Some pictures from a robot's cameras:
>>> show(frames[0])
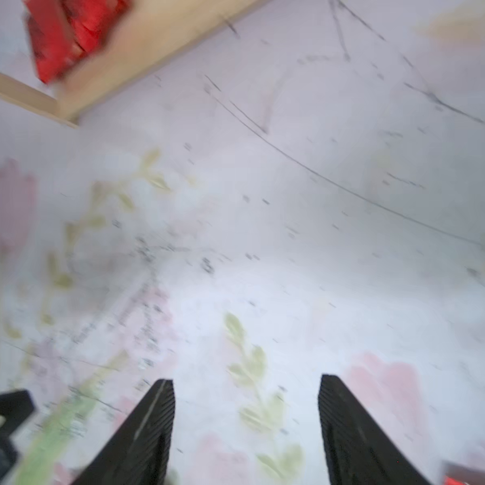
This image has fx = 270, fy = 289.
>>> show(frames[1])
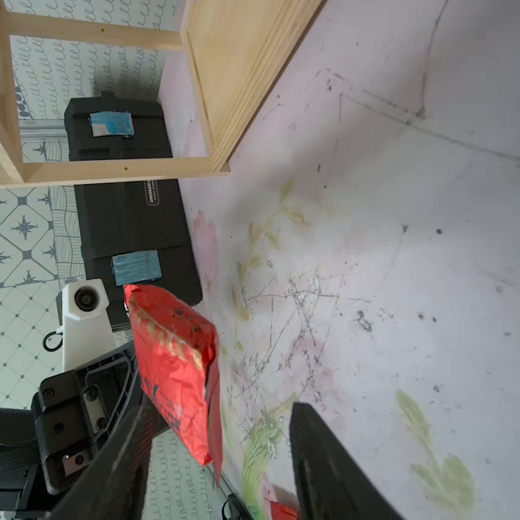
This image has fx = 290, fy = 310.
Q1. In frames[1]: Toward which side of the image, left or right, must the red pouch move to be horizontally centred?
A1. Right

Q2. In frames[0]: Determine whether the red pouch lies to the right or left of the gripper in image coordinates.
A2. Left

